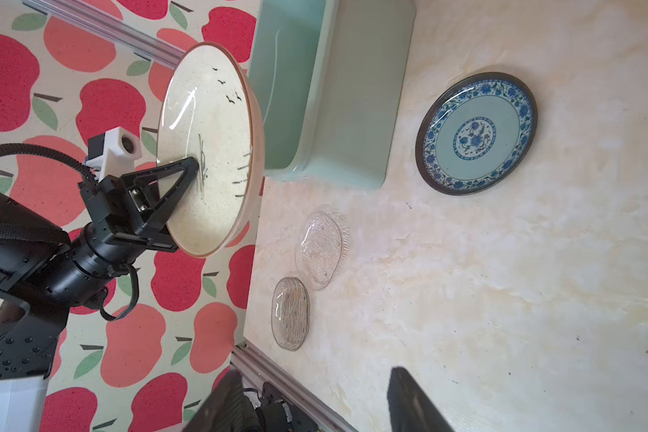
<question>If you kept only the pixel columns with index above width / 2, would the small blue-patterned plate at (476, 131) still be visible?</question>
<answer>yes</answer>
<question>If this photo were flipped top-to-bottom, on which side would the small blue-patterned plate at (476, 131) appear, left or right?</question>
<answer>right</answer>
